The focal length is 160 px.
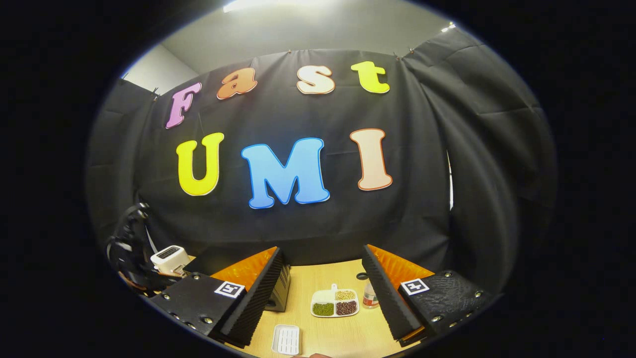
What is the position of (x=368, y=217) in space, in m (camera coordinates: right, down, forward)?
(0.220, 0.172, 0.663)

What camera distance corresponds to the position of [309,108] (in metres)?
0.635

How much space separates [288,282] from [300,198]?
404 mm

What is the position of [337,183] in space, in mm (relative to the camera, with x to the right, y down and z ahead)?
(75, 5, 655)

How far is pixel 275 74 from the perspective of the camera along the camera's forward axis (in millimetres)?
613

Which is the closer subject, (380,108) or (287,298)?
(287,298)

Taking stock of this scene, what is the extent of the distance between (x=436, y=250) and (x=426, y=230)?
0.140 metres

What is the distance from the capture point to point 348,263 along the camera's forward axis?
0.637 metres

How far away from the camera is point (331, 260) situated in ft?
2.168

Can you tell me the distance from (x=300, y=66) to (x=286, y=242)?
99.2 centimetres

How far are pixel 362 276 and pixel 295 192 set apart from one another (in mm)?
485

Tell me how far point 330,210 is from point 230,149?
52.6 centimetres

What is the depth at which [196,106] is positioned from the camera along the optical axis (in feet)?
1.880

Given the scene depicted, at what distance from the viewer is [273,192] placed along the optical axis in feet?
2.091

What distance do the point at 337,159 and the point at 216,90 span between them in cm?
76.9

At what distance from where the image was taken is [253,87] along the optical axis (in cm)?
60.0

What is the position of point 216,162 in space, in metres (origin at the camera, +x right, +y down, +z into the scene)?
(-0.458, -0.100, 0.602)

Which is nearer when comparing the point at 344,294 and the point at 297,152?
the point at 344,294

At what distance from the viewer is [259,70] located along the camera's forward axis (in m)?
0.599

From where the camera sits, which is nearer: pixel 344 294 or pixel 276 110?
pixel 344 294

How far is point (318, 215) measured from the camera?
653 mm
